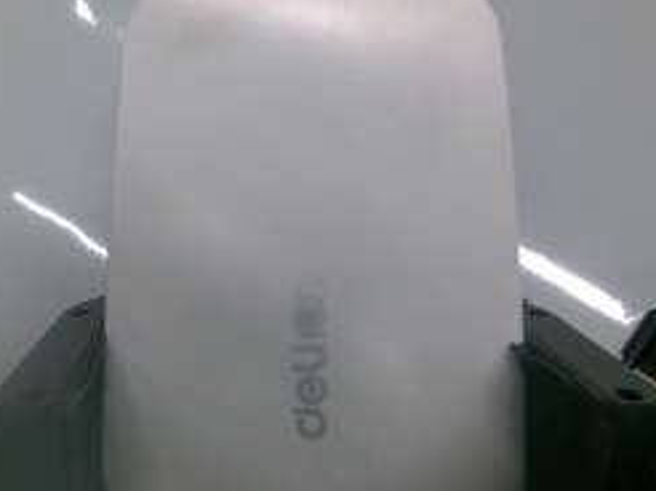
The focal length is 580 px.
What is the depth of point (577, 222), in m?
0.133
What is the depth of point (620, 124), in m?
0.134
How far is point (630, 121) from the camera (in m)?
0.134
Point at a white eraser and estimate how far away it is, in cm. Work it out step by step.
Position in the image: (316, 326)
Endpoints: (108, 298), (518, 298)
Apparent size = 518 − 108 = 410 px
True size ≈ 5.6 cm
Depth = focal length × true size / apparent size = 580 × 5.6 / 410 = 7.9 cm
